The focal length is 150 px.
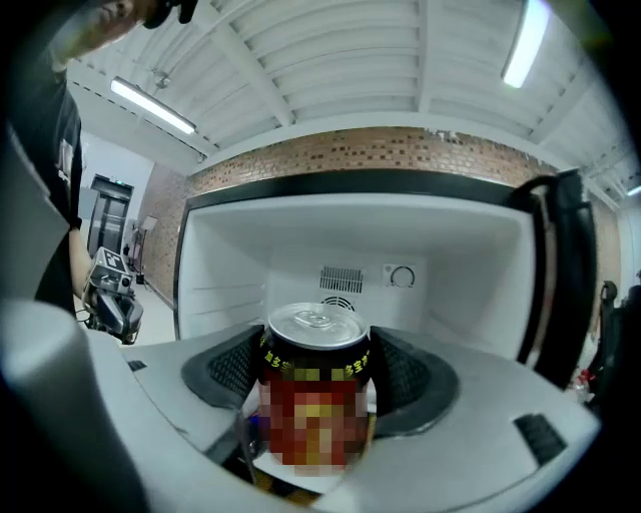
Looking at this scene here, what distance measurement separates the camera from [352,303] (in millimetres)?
307

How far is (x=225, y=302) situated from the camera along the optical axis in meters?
0.24

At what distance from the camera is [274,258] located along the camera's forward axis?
36.1 cm

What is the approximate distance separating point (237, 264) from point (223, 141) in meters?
2.59

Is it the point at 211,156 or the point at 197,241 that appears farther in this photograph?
the point at 211,156

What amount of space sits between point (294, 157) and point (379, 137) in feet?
2.78

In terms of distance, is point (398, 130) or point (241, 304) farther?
point (398, 130)

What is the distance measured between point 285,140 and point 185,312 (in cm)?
184.9

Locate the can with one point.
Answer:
[315,402]

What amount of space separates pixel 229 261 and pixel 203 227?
0.08 metres

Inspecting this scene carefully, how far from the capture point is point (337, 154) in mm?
1266

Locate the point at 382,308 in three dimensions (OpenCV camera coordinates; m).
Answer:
(0.126, 0.113, 0.289)

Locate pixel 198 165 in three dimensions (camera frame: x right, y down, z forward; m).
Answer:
(-2.108, -1.513, 1.971)

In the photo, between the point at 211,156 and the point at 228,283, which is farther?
the point at 211,156

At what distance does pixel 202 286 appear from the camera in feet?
0.65

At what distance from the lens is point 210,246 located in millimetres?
207

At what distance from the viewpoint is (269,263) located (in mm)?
360

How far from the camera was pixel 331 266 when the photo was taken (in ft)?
1.06
